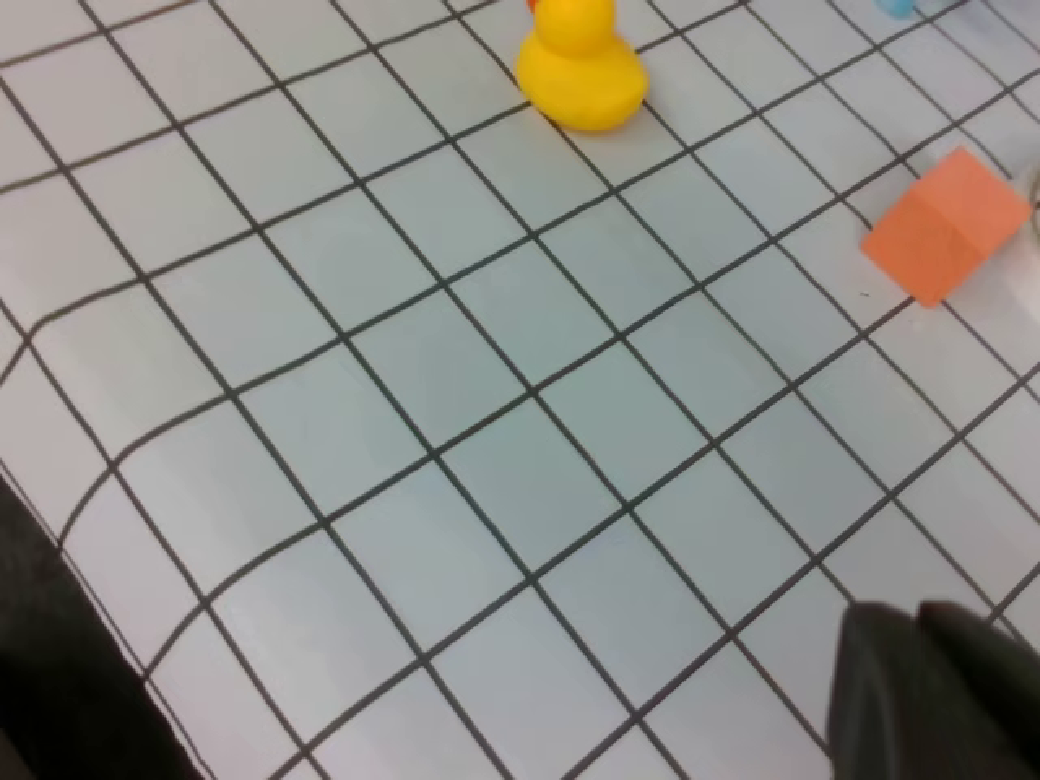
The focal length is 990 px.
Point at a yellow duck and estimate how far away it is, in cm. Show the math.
Location: (580, 67)
Endpoints: (515, 66), (642, 66)
Apparent size = 642 - 515 = 127 px
Physical size ~ 4.7 cm
Distance from the camera = focal length * physical size / apparent size = 990 * 4.7 / 127 = 36.6 cm
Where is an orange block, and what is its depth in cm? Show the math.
Location: (946, 228)
Endpoints: (907, 188), (982, 263)
Apparent size = sqrt((982 - 907)**2 + (263 - 188)**2) = 106 px
Physical size ~ 3.7 cm
Distance from the camera = focal length * physical size / apparent size = 990 * 3.7 / 106 = 34.6 cm
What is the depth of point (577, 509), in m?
0.303
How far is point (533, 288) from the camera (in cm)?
33.6
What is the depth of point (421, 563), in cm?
28.4
